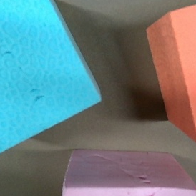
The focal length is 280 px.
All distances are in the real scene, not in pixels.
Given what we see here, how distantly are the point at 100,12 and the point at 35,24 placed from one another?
0.068m

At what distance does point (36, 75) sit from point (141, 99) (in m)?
0.082

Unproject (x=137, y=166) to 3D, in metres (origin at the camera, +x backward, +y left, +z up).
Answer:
(-0.152, -0.022, -0.039)

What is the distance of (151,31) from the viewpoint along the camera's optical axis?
157 millimetres

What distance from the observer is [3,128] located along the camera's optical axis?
11.6cm

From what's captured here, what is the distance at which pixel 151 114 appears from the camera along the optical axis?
0.584 ft

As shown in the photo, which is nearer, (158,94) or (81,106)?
(81,106)

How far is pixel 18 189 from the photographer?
0.183 metres

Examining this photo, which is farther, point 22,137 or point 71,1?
point 71,1

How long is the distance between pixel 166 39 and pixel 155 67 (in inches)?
1.82

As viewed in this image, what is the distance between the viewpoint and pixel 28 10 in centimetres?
11.2

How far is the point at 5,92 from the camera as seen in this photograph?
0.115 metres

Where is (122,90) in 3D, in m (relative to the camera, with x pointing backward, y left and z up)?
(-0.177, -0.016, 0.005)

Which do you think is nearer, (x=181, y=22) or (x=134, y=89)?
(x=181, y=22)

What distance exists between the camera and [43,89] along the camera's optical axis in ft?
0.376

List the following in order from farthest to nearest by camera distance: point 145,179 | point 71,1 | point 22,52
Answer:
point 71,1 > point 145,179 > point 22,52

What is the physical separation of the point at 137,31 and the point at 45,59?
0.078 m

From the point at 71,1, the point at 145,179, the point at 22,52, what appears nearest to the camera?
the point at 22,52

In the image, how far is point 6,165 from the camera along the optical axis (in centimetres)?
18.1

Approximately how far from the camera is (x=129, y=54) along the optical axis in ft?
0.572

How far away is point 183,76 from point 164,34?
1.00 inches

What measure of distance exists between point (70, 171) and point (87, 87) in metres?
0.051

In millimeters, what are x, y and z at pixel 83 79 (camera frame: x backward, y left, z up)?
(-114, 5, 7)
